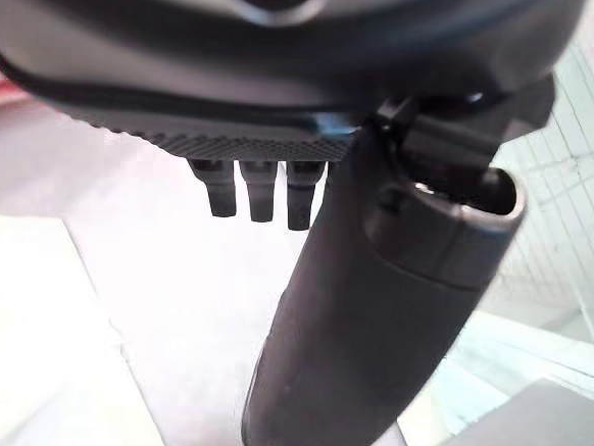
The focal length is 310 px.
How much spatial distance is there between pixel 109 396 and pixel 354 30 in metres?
0.44

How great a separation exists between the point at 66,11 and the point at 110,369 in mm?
444

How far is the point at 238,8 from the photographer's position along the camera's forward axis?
0.04 m

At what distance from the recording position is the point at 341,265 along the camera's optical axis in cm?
5.6

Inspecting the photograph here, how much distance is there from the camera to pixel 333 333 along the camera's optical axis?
61mm

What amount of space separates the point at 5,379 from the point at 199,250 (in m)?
0.23

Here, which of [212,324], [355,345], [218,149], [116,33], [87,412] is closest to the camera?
[116,33]

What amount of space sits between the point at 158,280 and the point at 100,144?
0.19 m

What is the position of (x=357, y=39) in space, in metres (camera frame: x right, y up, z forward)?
(0.008, 0.023, 0.039)

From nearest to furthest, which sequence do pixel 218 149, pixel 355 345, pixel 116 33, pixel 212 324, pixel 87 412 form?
pixel 116 33
pixel 355 345
pixel 218 149
pixel 87 412
pixel 212 324

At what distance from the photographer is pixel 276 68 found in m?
0.04

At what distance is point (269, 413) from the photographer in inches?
3.24

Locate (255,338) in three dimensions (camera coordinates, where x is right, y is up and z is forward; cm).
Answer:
(-5.7, -16.2, 42.3)

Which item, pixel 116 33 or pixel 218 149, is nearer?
pixel 116 33

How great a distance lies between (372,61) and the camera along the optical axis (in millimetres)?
40

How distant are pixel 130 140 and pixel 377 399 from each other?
0.45 m

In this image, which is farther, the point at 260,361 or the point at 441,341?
the point at 260,361

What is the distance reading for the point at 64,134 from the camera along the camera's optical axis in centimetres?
40.4

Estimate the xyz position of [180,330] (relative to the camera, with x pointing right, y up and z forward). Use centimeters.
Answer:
(-15.6, -14.3, 40.5)

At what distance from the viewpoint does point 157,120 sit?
0.05 metres

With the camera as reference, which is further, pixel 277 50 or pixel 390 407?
pixel 390 407

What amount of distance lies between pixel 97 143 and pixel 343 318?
0.46m

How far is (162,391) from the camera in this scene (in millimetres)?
394
